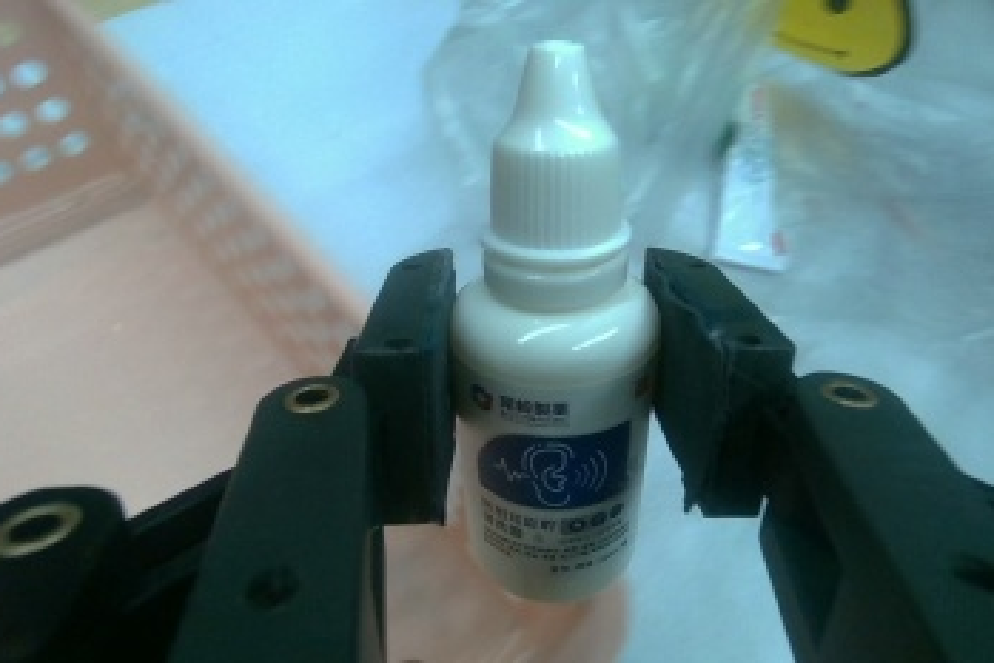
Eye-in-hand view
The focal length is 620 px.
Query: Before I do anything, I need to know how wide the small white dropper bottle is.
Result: Approx. 3.3 centimetres.
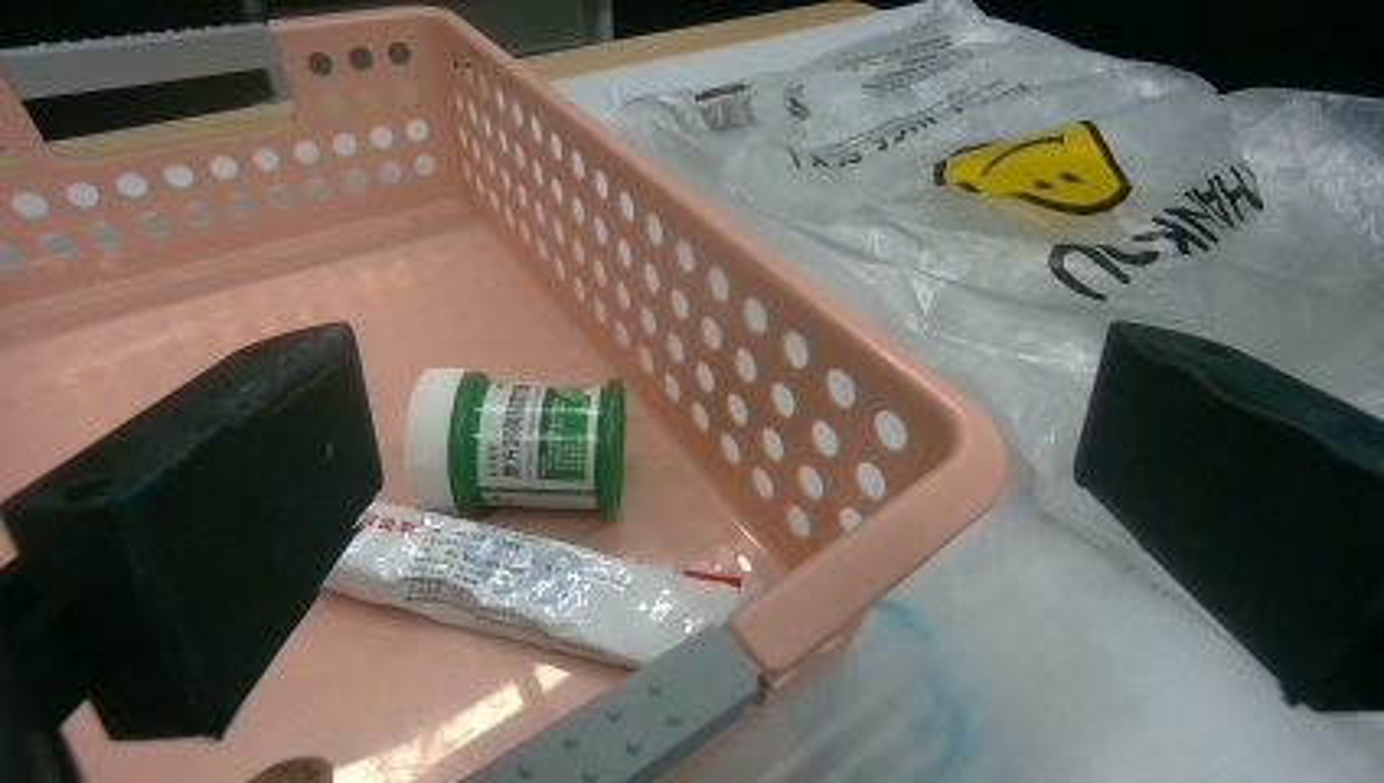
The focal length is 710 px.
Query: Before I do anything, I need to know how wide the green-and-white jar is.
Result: Approx. 3.3 centimetres.
